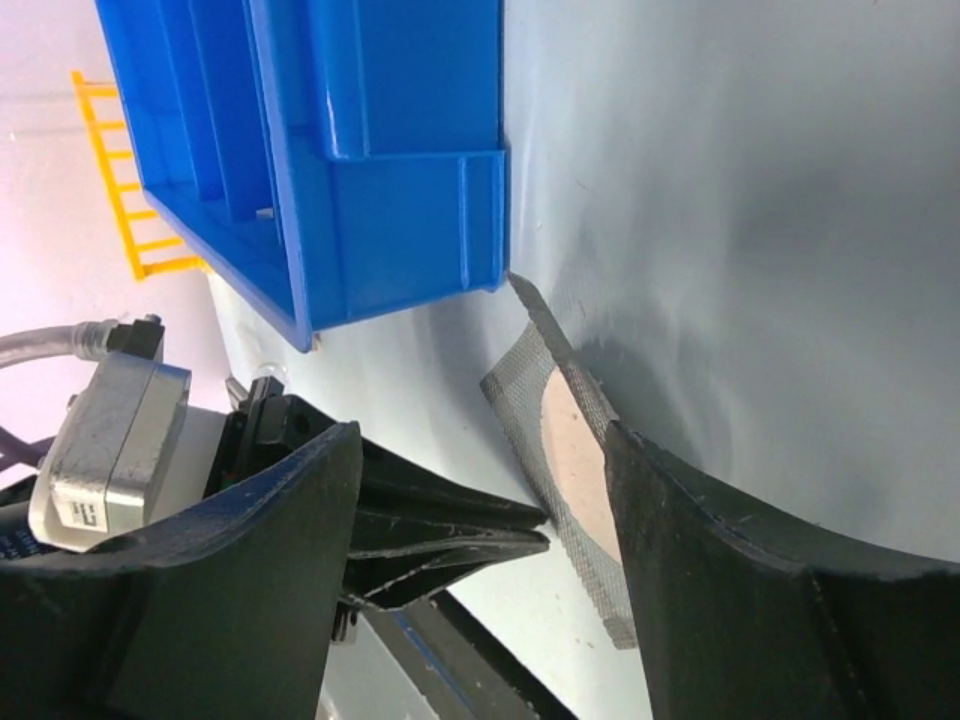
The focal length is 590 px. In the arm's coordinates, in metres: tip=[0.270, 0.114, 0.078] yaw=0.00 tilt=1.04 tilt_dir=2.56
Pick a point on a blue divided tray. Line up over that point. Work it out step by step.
Blue divided tray: at (318, 146)
Going straight down, the gripper lands at: (652, 372)
Offset right in the picture ≈ -0.065 m
Offset up in the picture ≈ 0.067 m
Picture right, in the arm's axes = (cos(yaw), sin(yaw)) = (cos(0.00), sin(0.00)) = (1.000, 0.000)
Picture up, in the arm's axes = (-sin(yaw), cos(yaw)) = (0.000, 1.000)
Move = offset right * picture right + offset up * picture up = -0.065 * (1.000, 0.000) + 0.067 * (0.000, 1.000) = (-0.065, 0.067) m
Target = tip + move = (0.270, 0.114) + (-0.065, 0.067) = (0.205, 0.181) m
Distance to move = sqrt((-0.065)^2 + 0.067^2) = 0.093 m
Lined up before moving (within 0.02 m)? 0.093 >= 0.02, so no
